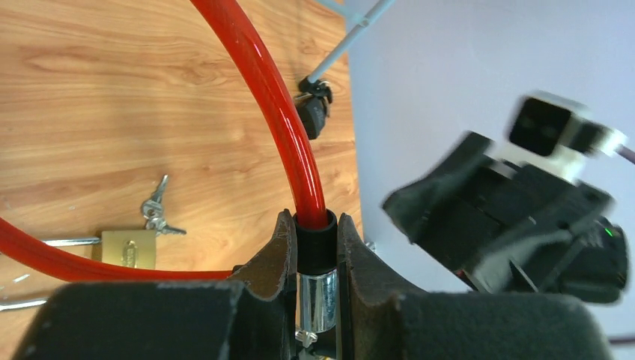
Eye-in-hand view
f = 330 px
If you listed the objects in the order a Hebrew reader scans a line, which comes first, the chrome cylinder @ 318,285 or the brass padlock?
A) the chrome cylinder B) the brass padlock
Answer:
A
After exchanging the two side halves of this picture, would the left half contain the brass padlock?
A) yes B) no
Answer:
B
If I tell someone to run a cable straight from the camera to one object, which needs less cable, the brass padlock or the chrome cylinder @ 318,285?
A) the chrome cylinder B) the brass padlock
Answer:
A
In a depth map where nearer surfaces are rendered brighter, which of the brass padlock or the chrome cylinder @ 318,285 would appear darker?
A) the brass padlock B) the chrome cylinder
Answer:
A
